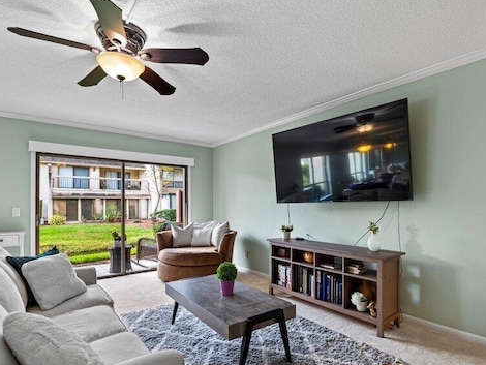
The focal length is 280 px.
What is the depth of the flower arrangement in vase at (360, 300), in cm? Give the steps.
Endpoints: (359, 291), (359, 311)
Physical size ≈ 19.1 cm
Apparent size = 311 − 291 = 20 px
Distance = focal length × physical size ÷ apparent size = 280 × 19.1 ÷ 20 = 267.4 cm
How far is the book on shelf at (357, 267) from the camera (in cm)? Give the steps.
Endpoints: (346, 269), (366, 269)
Physical size ≈ 19.9 cm
Apparent size = 366 − 346 = 20 px
Distance = focal length × physical size ÷ apparent size = 280 × 19.9 ÷ 20 = 278.6 cm
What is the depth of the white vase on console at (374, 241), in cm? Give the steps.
Endpoints: (373, 229), (375, 251)
Physical size ≈ 22.1 cm
Apparent size = √((375 − 373)² + (251 − 229)²) = 22 px
Distance = focal length × physical size ÷ apparent size = 280 × 22.1 ÷ 22 = 281.3 cm
